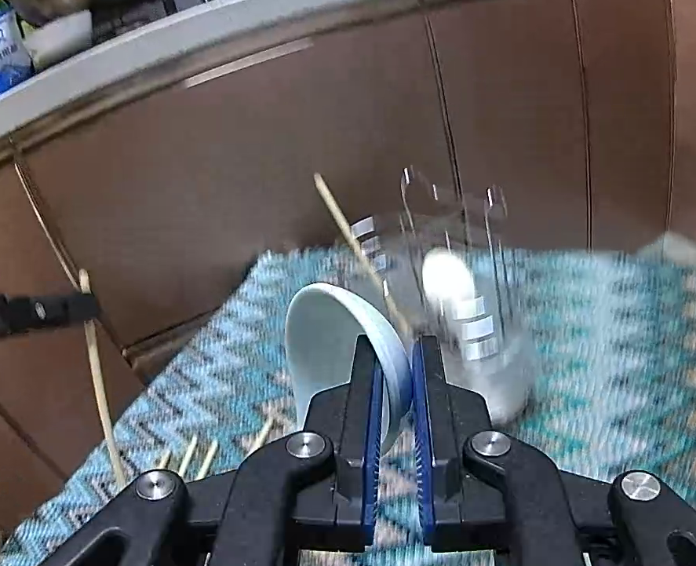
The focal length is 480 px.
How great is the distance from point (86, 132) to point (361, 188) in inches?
14.79

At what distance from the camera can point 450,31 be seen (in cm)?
59.7

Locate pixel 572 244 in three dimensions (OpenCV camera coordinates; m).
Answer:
(0.444, -0.070, 0.889)

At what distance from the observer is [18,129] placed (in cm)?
46.0

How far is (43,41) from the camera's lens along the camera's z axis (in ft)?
1.66

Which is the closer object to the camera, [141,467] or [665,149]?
[141,467]

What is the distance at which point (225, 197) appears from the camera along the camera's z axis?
60.3 centimetres

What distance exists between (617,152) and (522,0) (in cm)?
39.3

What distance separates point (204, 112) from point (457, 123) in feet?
1.19

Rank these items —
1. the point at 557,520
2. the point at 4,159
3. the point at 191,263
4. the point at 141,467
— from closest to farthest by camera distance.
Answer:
the point at 557,520 < the point at 141,467 < the point at 4,159 < the point at 191,263

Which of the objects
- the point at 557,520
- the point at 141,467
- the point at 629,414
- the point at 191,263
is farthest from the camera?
the point at 191,263

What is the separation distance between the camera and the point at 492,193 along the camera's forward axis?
0.76 meters

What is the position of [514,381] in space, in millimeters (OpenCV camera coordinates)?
(118, 73, 330)

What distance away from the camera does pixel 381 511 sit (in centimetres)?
32.4

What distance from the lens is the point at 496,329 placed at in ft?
1.02

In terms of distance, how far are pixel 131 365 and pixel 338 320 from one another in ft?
2.04

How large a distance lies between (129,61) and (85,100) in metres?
0.07

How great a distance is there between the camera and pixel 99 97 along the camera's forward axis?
19.03 inches

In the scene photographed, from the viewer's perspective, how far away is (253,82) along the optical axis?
54.4 centimetres

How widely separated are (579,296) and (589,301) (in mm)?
13

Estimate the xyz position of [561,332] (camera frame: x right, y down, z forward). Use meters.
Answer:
(0.190, 0.048, 0.406)

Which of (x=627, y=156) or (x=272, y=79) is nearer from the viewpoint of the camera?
(x=272, y=79)

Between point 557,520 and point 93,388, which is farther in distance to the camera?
point 93,388
